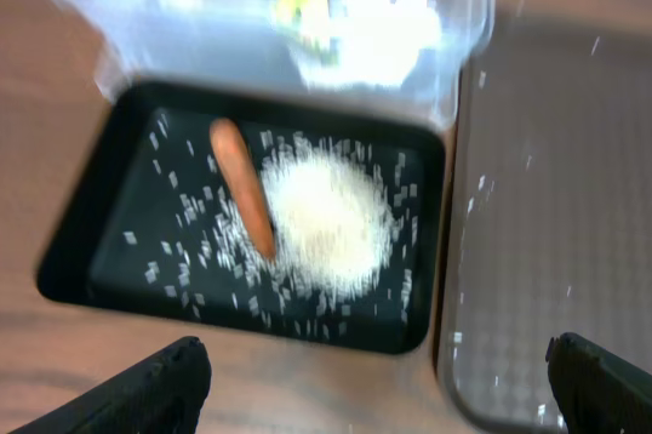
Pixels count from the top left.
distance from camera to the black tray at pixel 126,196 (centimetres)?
about 32.1 centimeters

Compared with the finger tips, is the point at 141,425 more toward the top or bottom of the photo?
bottom

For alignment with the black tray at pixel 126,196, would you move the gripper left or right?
left

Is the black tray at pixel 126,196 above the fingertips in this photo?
yes

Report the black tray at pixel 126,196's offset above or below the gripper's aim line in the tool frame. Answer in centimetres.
down by 5.5 centimeters

